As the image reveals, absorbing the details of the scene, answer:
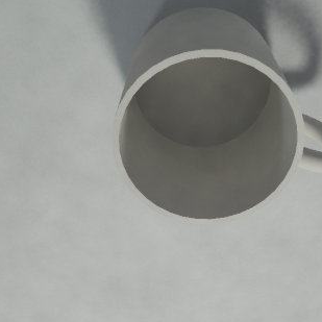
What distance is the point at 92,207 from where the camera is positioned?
331 mm

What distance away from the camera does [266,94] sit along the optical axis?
28.6 cm

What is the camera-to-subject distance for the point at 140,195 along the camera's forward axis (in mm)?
230

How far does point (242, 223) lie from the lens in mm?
332

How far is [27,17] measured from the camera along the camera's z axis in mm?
277

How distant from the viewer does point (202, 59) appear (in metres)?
0.279

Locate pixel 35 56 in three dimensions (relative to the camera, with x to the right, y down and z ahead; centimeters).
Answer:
(-6.9, -5.7, 28.6)

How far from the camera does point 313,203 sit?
1.060 ft

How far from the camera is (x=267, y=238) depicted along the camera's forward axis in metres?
0.337

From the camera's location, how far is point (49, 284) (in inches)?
14.29
